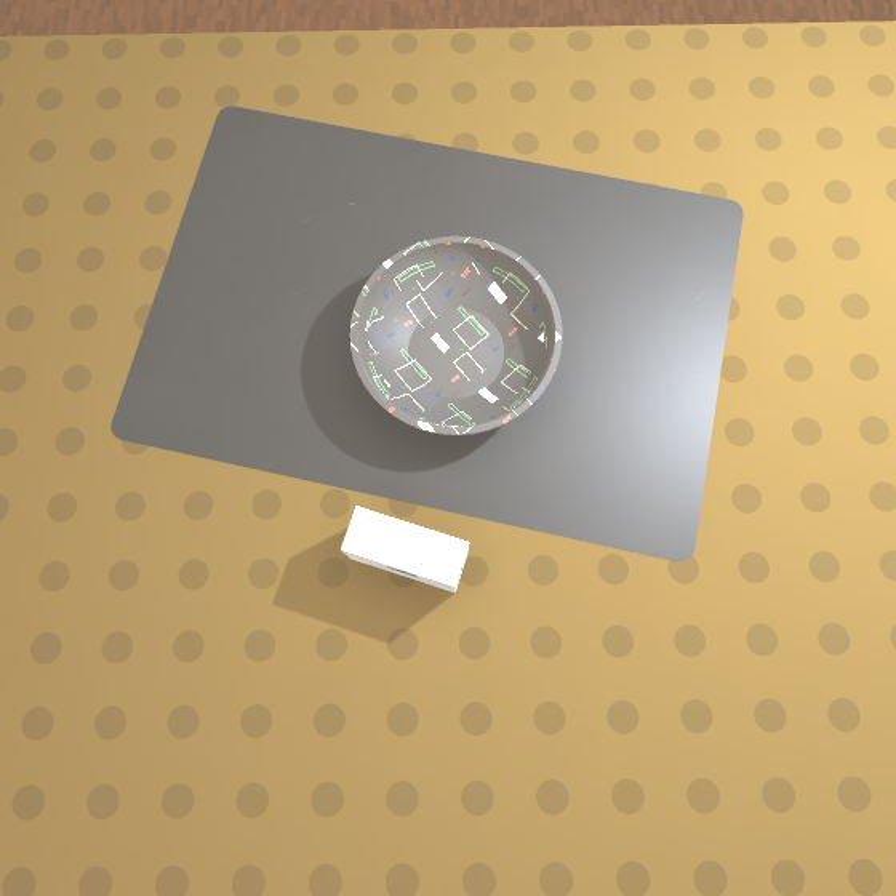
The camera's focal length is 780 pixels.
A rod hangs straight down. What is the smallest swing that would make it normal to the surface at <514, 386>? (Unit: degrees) 40
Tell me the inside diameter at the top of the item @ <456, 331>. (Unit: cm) 14.3
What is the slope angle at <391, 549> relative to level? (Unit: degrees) 0
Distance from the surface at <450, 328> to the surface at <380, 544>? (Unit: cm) 18.7
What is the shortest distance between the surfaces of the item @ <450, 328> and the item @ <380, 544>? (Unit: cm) 6.6
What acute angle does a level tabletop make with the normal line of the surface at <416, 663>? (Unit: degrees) 90
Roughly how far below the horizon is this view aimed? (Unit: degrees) 75
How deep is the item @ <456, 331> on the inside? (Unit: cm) 3.9
